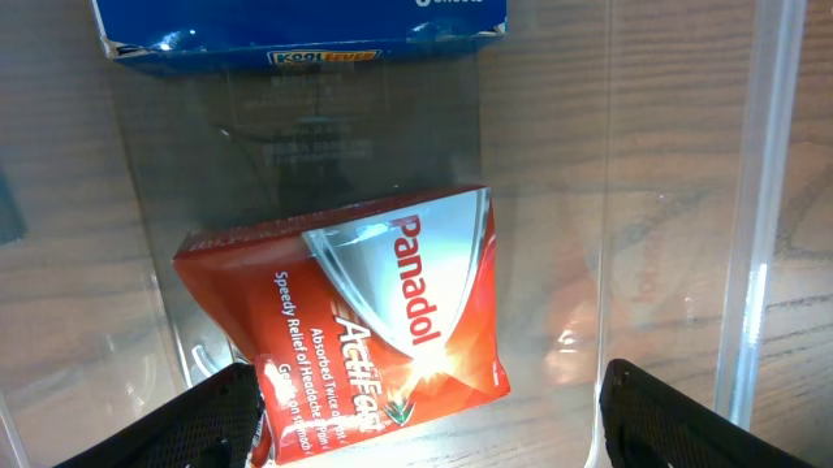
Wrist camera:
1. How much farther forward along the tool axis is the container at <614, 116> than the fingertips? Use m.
About 0.099 m
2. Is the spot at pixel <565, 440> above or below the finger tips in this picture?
Below
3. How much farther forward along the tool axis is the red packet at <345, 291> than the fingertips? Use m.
About 0.023 m
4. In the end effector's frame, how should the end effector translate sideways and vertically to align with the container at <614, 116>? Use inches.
3.1 in right; 1.6 in up
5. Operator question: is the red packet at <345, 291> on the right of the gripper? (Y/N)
N
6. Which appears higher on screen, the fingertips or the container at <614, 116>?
The container at <614, 116>
